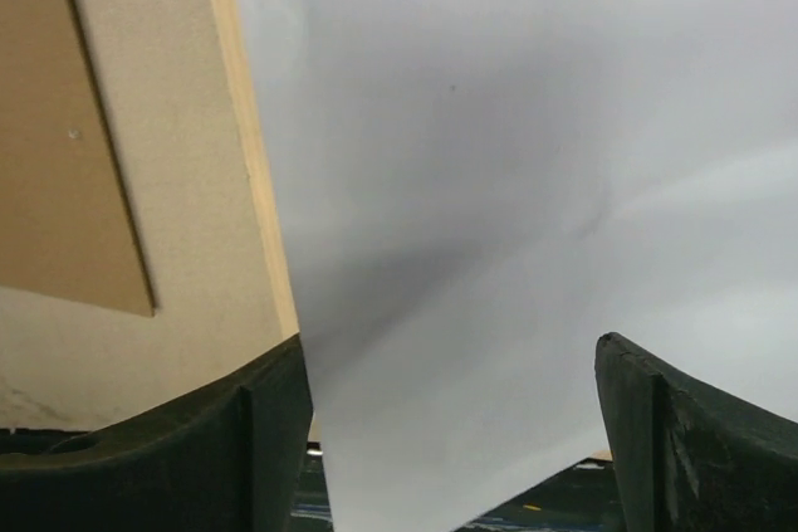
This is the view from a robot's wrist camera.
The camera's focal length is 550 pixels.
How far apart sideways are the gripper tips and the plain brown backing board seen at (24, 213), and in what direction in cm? left 20
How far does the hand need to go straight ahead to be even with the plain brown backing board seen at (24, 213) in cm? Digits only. 10
